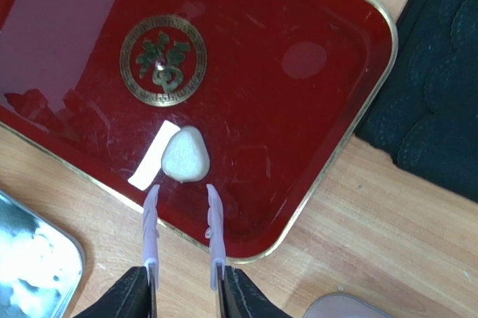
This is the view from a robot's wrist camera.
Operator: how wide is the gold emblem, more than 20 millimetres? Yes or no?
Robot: yes
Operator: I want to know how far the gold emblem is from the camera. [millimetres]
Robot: 272
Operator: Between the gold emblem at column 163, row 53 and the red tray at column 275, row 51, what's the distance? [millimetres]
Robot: 68
